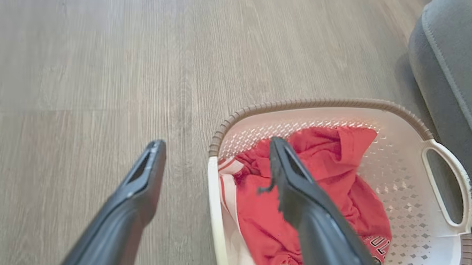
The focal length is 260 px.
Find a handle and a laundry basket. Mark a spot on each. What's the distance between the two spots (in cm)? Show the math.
Handle: pixel (434, 146), depth ≈ 30.8 cm
Laundry basket: pixel (429, 258), depth ≈ 29.9 cm
Gap in the image plane ≈ 13.4 cm
Depth gap = 30.8 - 29.9 = 0.9 cm
Total distance = √(gap in the image plane² + depth gap²) = √(13.4² + 0.9²) = 13.4 cm
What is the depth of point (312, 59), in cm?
53.9
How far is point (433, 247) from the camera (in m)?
0.302
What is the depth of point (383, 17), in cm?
63.2
